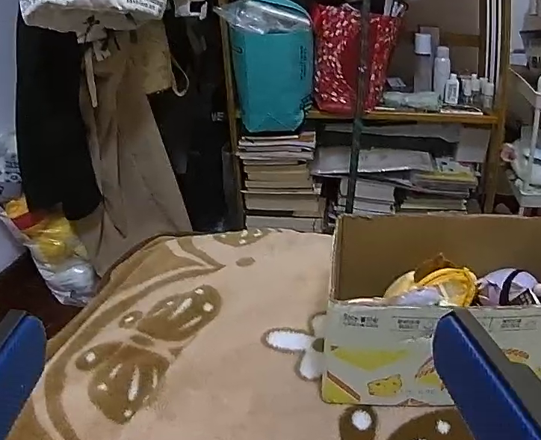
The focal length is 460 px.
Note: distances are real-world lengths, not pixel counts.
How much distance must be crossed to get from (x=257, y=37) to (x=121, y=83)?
341mm

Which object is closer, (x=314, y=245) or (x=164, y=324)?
(x=164, y=324)

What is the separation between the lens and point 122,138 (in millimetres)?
1079

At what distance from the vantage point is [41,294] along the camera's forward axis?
48.74 inches

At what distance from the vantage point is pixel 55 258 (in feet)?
3.66

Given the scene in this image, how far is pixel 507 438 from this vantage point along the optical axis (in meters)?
0.07

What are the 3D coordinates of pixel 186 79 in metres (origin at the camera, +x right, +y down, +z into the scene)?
(-0.223, -0.373, 1.177)

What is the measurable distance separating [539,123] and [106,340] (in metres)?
1.16

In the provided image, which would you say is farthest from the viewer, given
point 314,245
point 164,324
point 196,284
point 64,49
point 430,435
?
point 64,49

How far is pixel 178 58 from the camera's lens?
3.839ft

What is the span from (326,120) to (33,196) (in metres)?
0.75

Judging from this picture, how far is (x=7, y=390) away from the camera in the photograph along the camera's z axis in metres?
0.08

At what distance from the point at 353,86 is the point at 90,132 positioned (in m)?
0.63

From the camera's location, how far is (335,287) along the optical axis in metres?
0.35

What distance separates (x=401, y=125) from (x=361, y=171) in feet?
0.52

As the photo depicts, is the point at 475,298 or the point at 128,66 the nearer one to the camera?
the point at 475,298

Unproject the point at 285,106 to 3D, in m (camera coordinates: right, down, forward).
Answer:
(0.038, -0.266, 1.068)

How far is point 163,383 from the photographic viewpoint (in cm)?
40.7

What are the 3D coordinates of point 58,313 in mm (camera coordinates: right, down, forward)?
(-593, 274, 1193)

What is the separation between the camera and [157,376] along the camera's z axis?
1.370ft

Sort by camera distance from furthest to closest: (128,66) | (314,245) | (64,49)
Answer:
1. (128,66)
2. (64,49)
3. (314,245)

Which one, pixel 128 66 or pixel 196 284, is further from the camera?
pixel 128 66

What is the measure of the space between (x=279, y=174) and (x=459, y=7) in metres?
0.71
